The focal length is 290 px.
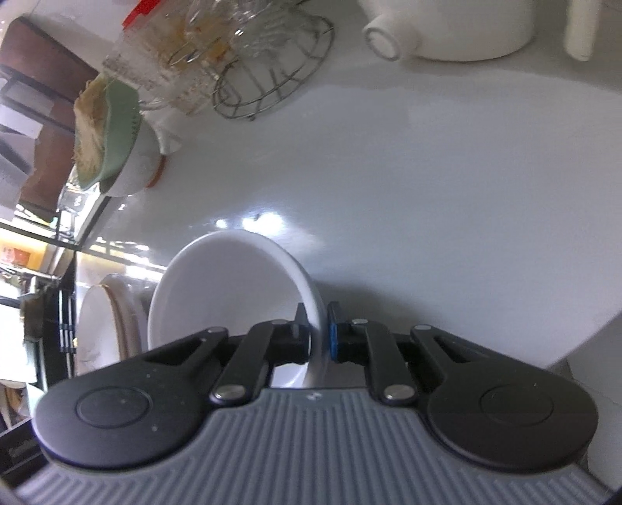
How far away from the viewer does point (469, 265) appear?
0.493 ft

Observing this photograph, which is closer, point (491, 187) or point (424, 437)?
point (424, 437)

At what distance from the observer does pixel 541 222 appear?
132mm

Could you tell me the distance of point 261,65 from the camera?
0.30 meters

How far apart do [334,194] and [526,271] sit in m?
0.14

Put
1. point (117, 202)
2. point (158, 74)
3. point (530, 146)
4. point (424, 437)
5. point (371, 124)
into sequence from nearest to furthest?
1. point (424, 437)
2. point (530, 146)
3. point (371, 124)
4. point (158, 74)
5. point (117, 202)

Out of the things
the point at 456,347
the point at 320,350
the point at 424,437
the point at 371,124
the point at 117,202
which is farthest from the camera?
the point at 117,202

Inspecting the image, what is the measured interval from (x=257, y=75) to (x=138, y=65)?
17.2 cm

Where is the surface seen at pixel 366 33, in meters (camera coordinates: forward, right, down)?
(0.181, 0.041, -0.161)

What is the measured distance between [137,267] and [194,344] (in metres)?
0.31

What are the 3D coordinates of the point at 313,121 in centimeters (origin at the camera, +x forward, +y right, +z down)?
(23.5, 0.0, -10.2)

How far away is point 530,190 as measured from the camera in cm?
13.9

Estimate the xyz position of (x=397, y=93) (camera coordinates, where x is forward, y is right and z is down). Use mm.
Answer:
(202, 66, -116)

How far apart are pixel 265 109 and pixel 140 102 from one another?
0.20m

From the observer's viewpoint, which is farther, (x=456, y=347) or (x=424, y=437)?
(x=456, y=347)

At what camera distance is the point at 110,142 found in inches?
9.53

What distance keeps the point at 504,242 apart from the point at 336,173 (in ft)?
0.42

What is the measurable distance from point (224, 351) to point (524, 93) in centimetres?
24.1

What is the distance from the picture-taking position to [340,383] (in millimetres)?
155

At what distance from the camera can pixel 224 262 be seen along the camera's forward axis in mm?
162

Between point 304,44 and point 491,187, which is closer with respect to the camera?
point 491,187

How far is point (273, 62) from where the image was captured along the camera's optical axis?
0.935 feet

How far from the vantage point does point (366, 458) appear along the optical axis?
3.8 centimetres
